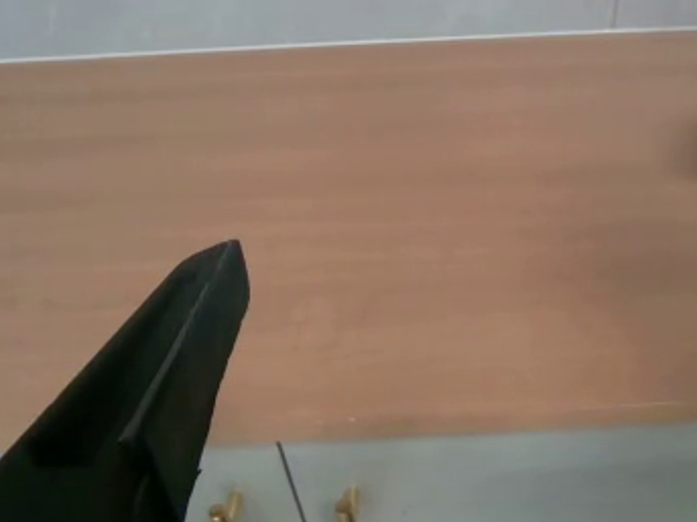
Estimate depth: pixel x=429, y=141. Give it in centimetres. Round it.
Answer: 59 centimetres
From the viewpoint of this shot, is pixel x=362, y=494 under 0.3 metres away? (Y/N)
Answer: N
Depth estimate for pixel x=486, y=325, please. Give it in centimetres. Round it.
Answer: 40 centimetres
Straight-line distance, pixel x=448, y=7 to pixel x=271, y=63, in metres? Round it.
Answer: 0.22 metres
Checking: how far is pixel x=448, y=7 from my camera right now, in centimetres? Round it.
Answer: 77 centimetres
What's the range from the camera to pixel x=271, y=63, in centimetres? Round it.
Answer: 77 centimetres
